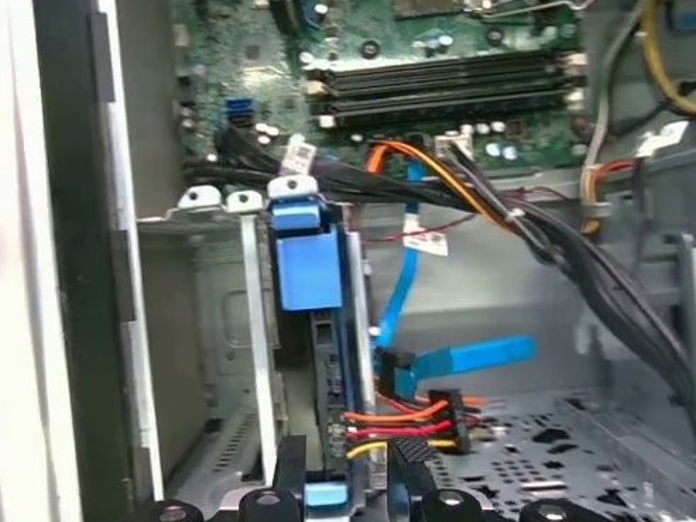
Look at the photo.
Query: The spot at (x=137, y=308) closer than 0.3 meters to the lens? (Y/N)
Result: Y.
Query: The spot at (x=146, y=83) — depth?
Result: 27.3 centimeters or so.
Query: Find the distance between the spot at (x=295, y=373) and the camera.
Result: I'd say 20.6 centimeters.
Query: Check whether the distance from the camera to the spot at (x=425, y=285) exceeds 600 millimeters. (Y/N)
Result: N.
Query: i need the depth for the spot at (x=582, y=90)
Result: Somewhere near 33.2 centimeters.
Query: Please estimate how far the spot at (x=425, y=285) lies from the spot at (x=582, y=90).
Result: Somewhere around 14.7 centimeters.
